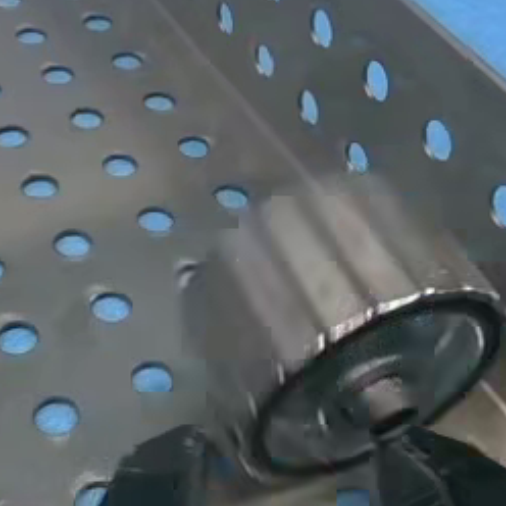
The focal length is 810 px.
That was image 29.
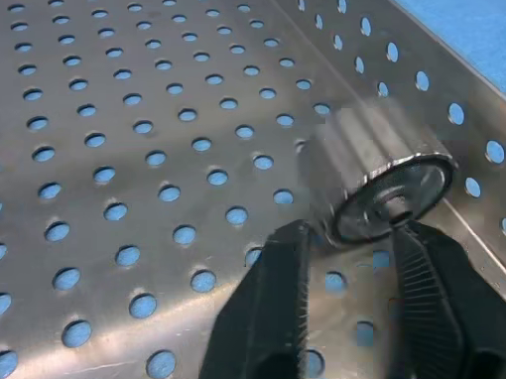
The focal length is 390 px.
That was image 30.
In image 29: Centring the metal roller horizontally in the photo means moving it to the left.
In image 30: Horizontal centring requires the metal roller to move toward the left.
